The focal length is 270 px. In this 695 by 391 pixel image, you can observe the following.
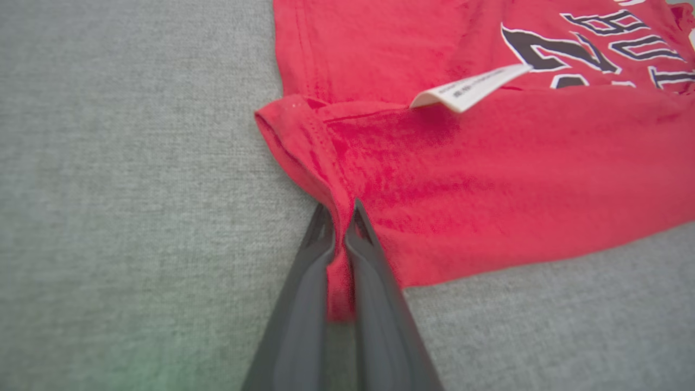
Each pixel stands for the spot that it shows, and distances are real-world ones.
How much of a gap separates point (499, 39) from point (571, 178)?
96 mm

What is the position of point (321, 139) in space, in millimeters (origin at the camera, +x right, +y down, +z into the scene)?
(-9, -17, 95)

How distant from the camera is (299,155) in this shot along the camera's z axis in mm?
92

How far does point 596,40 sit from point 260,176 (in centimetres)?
24.3

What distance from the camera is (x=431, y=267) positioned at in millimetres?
89

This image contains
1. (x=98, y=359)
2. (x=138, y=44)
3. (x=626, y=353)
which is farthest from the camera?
(x=138, y=44)

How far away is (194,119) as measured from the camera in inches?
3.99

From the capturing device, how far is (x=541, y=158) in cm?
11.4

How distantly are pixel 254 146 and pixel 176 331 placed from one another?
0.206 ft

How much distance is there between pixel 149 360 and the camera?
6.8 cm

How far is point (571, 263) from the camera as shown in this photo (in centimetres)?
9.7

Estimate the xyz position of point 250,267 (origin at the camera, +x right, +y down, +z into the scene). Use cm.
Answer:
(-2.9, 2.4, 8.1)

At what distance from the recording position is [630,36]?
18.8cm

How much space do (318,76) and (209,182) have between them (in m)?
0.064

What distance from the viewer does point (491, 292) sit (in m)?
0.088

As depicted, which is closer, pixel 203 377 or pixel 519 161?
pixel 203 377

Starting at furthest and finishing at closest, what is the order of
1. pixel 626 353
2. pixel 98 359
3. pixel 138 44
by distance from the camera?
pixel 138 44
pixel 626 353
pixel 98 359

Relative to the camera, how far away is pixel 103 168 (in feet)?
0.288

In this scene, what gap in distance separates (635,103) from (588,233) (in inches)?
3.29

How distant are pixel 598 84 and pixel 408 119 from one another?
0.126 meters

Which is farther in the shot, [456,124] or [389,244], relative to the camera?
[456,124]

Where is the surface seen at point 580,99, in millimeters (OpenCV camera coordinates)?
(114, -43, 125)

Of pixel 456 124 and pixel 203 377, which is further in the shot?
pixel 456 124
